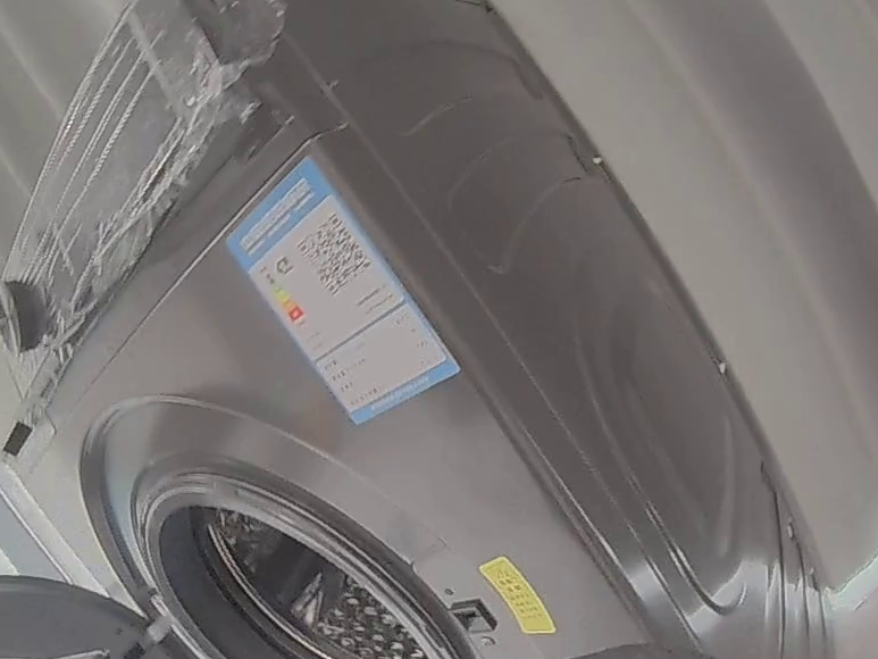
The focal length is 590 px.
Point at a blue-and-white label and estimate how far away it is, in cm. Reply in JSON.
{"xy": [331, 289], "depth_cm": 25.8}
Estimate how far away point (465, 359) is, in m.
0.245
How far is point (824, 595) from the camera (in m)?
0.561
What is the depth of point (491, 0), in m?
0.516
